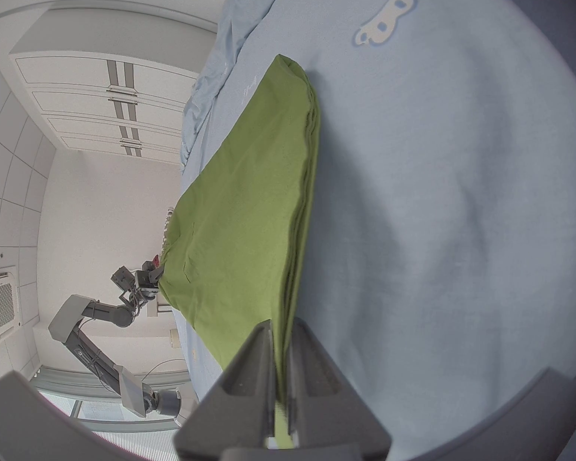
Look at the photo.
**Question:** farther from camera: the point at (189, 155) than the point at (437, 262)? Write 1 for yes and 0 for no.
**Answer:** 1

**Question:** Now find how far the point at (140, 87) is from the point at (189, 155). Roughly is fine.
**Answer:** 29 inches

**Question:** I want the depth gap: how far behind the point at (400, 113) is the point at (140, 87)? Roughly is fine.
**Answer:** 33 inches

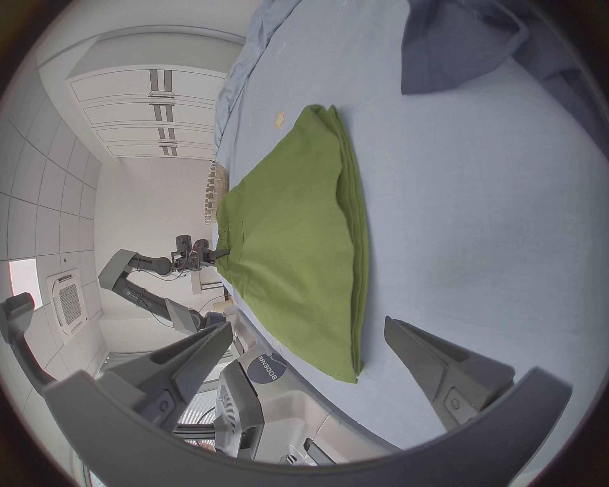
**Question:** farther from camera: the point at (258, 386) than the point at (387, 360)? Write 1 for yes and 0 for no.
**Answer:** 1

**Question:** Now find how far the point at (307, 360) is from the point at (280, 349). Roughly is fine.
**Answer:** 5 inches

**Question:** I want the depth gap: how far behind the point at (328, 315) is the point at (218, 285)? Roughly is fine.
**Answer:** 130 inches

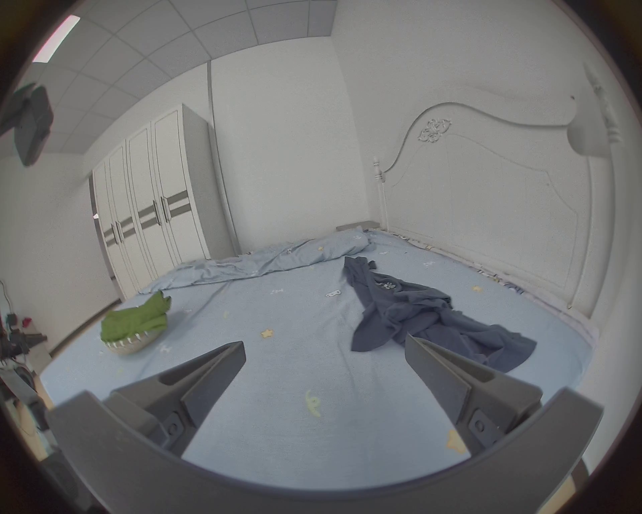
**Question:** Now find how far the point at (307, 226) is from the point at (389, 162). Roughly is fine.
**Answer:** 43 inches

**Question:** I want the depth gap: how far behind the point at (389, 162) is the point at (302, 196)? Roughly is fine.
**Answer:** 30 inches

